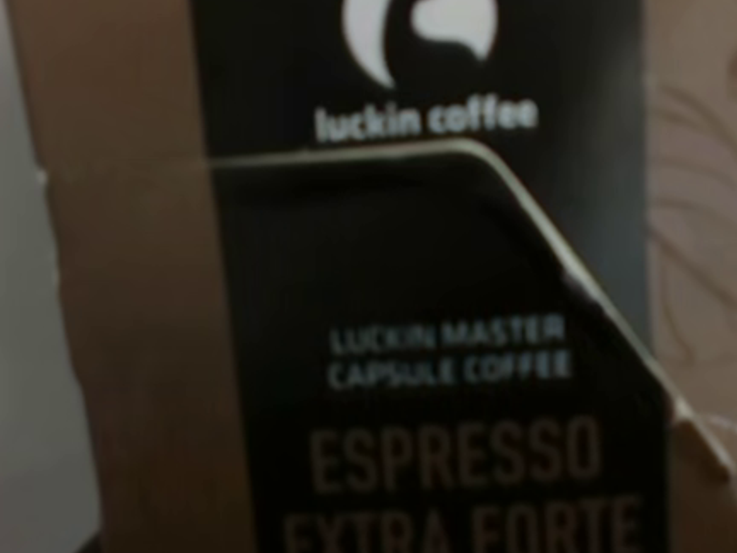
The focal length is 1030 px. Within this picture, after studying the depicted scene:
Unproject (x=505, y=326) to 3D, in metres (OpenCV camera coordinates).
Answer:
(0.010, 0.004, 0.079)

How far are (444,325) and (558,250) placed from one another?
0.010m

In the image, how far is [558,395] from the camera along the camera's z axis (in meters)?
0.080

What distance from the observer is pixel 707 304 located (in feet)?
0.257

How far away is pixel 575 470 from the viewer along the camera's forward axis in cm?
8.1

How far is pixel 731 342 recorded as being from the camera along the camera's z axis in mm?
79

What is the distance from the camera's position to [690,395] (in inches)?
3.14

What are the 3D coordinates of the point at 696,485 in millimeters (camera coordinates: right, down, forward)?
(26, 16, 81)

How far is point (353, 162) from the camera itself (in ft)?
0.252

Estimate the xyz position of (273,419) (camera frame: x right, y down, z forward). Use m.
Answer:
(-0.007, 0.011, 0.081)

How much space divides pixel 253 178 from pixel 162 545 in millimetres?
30

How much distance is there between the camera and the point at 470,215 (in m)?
0.077

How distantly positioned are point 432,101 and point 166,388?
30 millimetres

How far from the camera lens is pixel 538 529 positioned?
0.082 metres

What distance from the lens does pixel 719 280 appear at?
0.078m

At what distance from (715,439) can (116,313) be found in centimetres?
4.7
